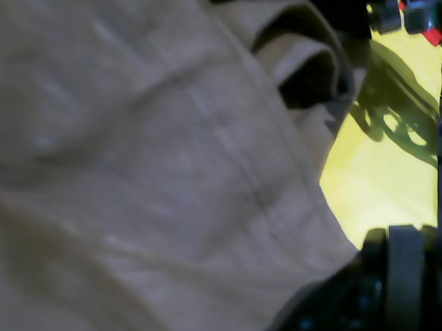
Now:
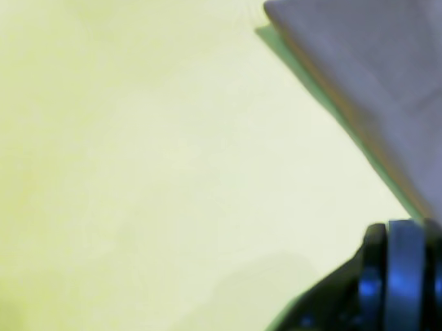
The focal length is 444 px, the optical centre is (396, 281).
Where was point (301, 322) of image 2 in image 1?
on the gripper
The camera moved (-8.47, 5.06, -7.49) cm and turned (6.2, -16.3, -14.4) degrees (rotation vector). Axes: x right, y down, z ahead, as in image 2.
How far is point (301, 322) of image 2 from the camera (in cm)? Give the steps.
In image 1: it moves with the camera, so can't triangulate
Estimated depth: about 8.5 cm
